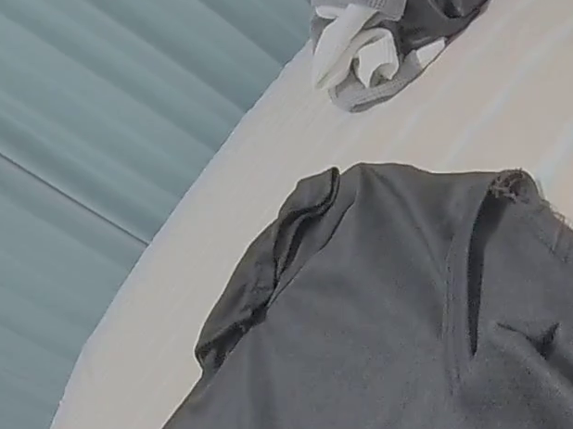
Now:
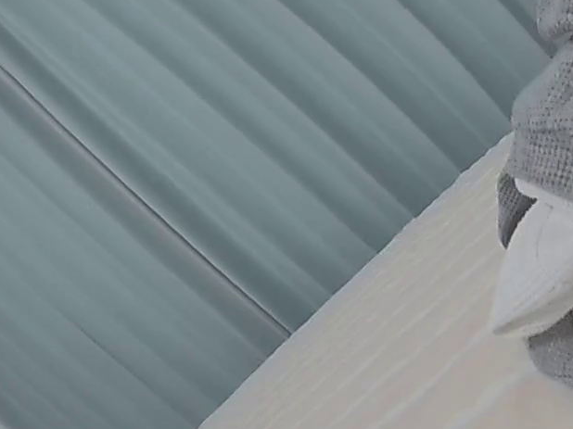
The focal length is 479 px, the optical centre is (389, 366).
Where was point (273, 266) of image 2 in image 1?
[123, 183]
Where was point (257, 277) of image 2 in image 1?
[108, 197]
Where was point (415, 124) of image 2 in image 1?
[238, 30]
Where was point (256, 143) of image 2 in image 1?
[90, 69]
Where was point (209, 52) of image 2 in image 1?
out of view
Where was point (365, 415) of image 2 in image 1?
[243, 207]
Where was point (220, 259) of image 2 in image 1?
[70, 188]
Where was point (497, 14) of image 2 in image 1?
out of view
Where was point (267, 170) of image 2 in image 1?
[104, 93]
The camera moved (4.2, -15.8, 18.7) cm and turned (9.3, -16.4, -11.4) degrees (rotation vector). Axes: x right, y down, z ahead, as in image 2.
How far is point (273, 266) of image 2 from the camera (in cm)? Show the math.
In image 1: (123, 183)
Lens distortion: too large to triangulate
Depth by eye ≈ 153.8 cm
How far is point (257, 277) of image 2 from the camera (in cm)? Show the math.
In image 1: (108, 197)
Lens distortion: too large to triangulate
Depth by eye ≈ 156.5 cm
